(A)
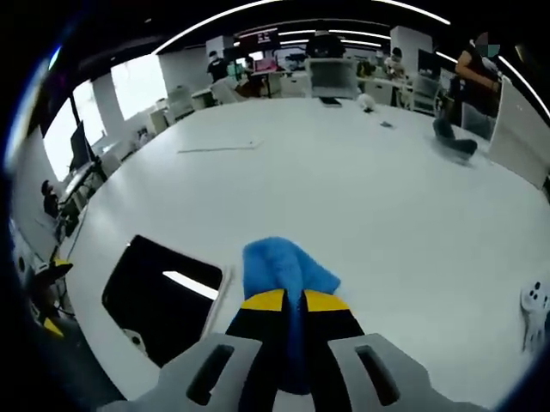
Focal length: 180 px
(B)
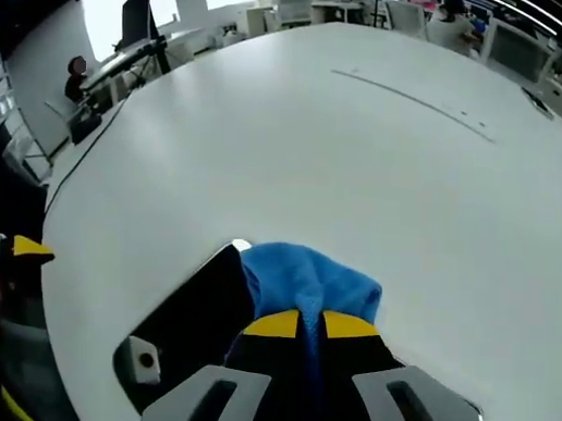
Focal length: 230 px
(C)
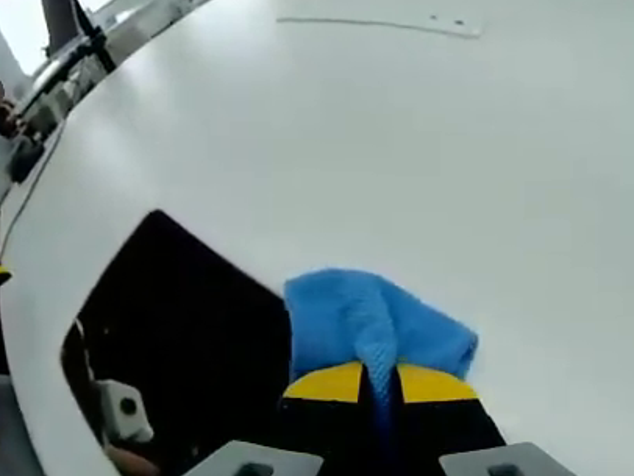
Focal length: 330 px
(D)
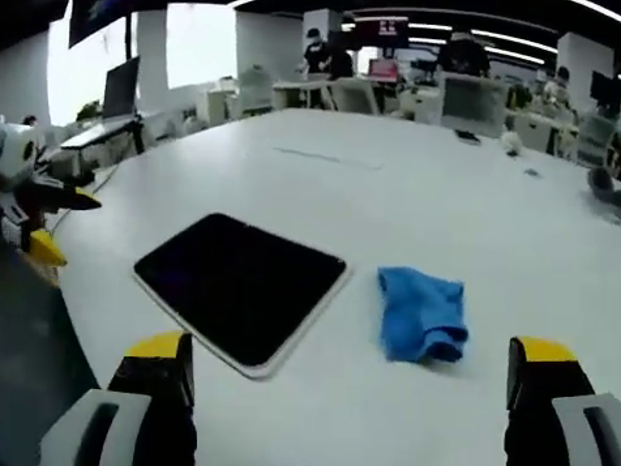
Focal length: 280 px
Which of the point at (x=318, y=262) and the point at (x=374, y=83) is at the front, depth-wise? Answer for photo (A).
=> the point at (x=318, y=262)
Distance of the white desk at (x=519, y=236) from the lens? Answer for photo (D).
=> approximately 0.323 meters
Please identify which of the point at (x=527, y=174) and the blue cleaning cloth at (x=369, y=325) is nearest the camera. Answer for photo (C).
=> the blue cleaning cloth at (x=369, y=325)
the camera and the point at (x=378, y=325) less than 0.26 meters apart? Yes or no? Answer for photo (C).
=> yes
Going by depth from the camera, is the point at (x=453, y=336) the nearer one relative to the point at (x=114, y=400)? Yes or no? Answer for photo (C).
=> yes
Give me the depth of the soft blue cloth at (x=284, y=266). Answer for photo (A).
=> approximately 0.121 meters
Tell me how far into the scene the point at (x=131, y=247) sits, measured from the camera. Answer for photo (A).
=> approximately 0.236 meters
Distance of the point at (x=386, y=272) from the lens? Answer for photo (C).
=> approximately 0.165 meters
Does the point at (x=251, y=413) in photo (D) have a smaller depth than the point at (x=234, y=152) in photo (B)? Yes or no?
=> yes
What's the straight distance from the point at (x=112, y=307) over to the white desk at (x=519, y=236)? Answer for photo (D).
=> approximately 0.544 meters
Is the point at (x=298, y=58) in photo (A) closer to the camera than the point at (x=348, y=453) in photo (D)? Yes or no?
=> no
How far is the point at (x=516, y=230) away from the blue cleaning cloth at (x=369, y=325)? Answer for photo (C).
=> approximately 0.100 meters
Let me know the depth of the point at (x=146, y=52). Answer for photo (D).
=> approximately 3.572 meters
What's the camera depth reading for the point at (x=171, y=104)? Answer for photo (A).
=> approximately 2.560 meters
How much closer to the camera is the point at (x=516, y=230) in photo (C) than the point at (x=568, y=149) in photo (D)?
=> 1.415 meters
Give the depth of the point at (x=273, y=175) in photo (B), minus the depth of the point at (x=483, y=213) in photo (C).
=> 0.042 meters
